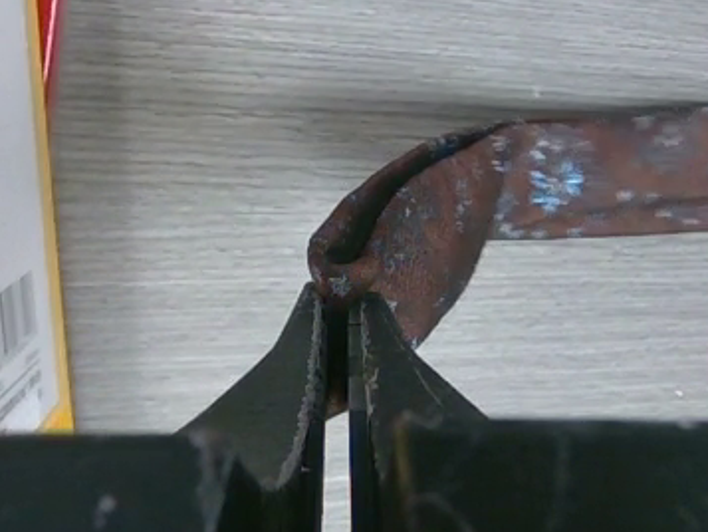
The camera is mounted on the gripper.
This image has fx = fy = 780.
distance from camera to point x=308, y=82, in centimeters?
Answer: From where the picture was taken, point x=308, y=82 is about 24.2 cm away.
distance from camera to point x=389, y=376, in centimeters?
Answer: From where the picture was taken, point x=389, y=376 is about 10.0 cm away.
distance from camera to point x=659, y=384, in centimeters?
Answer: From where the picture was taken, point x=659, y=384 is about 31.5 cm away.
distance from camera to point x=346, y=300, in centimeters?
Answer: From where the picture was taken, point x=346, y=300 is about 13.8 cm away.
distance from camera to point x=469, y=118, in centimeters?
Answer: From where the picture was taken, point x=469, y=118 is about 25.9 cm away.
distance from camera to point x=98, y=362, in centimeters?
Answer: From where the picture was taken, point x=98, y=362 is about 25.3 cm away.
